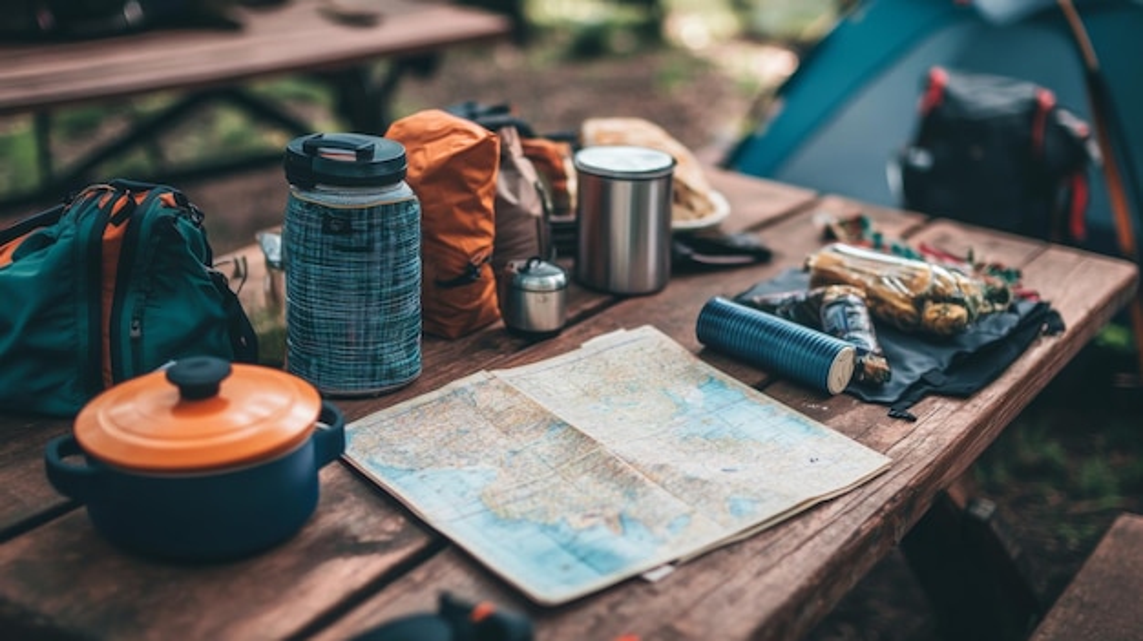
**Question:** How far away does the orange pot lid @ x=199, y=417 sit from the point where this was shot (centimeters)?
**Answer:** 137

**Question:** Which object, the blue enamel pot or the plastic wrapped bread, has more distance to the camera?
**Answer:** plastic wrapped bread

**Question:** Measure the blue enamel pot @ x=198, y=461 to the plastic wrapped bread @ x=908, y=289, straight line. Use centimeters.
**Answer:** 84

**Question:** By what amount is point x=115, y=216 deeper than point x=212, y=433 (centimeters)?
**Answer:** 26

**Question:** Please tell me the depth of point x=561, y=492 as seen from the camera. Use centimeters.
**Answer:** 151

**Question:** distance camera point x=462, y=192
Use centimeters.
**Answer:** 178

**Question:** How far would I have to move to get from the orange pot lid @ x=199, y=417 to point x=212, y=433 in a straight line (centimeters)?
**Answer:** 2

